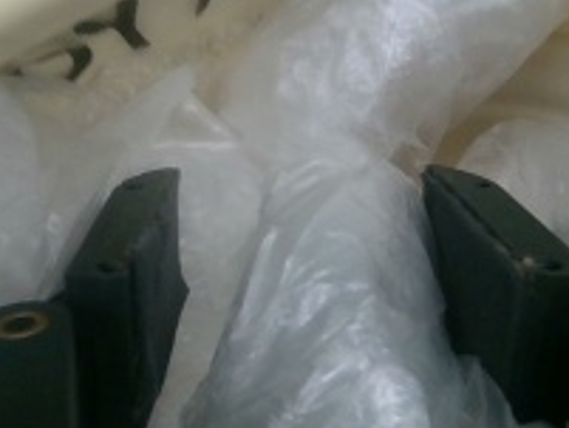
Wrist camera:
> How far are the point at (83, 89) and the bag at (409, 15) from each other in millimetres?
55
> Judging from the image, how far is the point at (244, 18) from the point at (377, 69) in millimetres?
38
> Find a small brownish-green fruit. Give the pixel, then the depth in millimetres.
not found
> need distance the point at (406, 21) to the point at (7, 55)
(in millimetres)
63
